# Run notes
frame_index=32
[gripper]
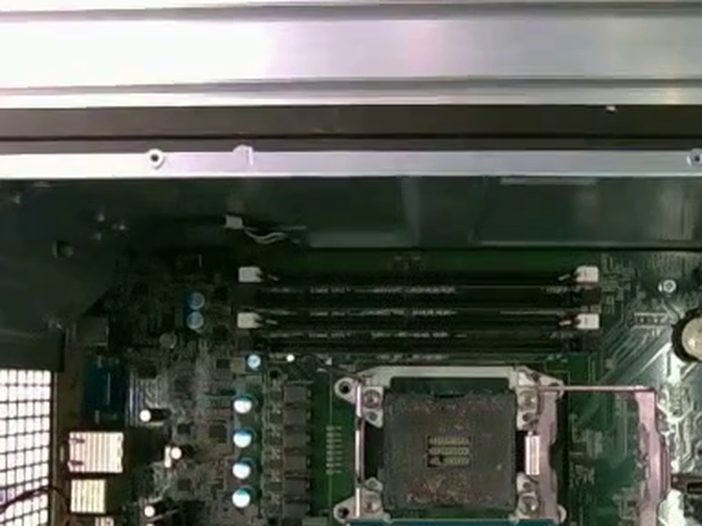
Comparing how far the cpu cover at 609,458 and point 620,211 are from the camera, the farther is the cpu cover at 609,458.
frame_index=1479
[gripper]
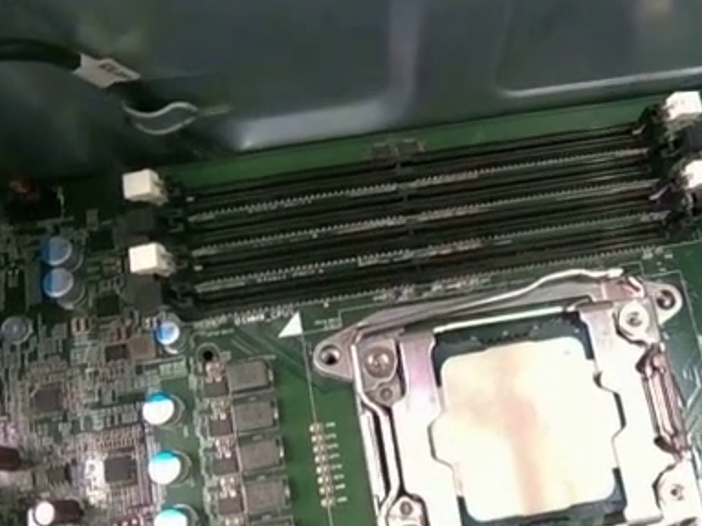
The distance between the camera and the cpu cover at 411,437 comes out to 0.182 metres.
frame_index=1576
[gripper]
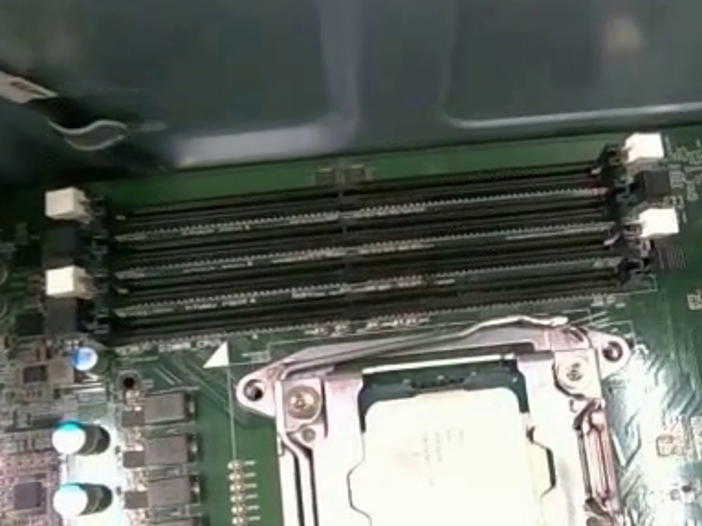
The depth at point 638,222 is 0.182 metres.
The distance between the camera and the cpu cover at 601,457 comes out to 0.174 metres.
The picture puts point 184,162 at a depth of 0.206 metres.
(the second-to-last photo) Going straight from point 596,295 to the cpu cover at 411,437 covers 0.064 metres.
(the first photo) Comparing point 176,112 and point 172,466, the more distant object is point 172,466.
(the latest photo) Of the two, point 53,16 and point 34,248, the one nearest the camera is point 53,16.
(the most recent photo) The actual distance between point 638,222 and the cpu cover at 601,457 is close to 0.060 metres.
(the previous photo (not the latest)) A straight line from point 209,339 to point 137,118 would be 0.060 metres long.
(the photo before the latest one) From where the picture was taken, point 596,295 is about 0.195 metres away.
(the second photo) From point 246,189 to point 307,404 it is 0.062 metres.
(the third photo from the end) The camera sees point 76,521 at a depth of 0.310 metres.
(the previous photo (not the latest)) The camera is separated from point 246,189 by 0.207 metres.
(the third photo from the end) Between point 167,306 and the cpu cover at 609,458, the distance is 0.212 metres.
